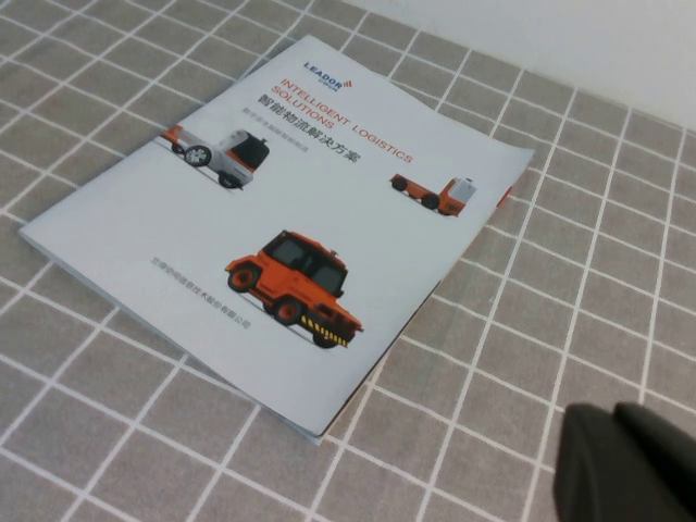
[INFO] point (584, 393) depth from viewpoint: 37.9 cm.
[INFO] more distant: point (412, 347) or point (132, 125): Point (132, 125).
[INFO] point (275, 33) range from camera: 55.0 cm.
[INFO] camera-to-point (506, 426) distance: 35.7 cm.
[INFO] range to point (470, 20): 56.7 cm.
[INFO] point (409, 59) depth (from camera): 55.8 cm.
